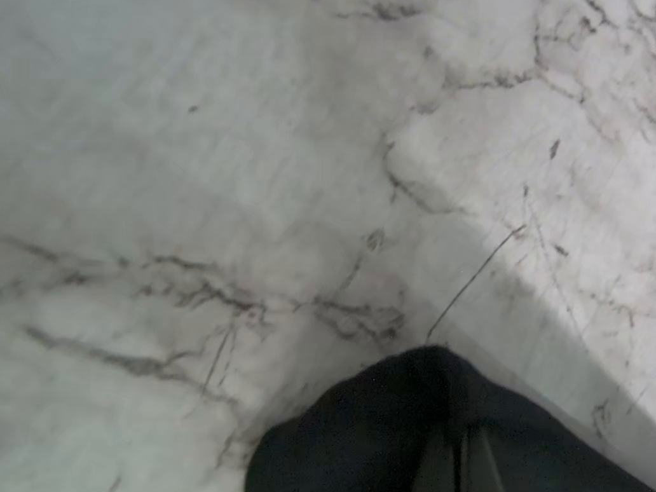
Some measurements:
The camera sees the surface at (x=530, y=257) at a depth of 12.7 centimeters.
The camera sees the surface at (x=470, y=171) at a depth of 12.1 centimeters.
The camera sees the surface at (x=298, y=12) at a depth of 11.2 centimeters.
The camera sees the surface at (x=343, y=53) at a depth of 11.4 centimeters.
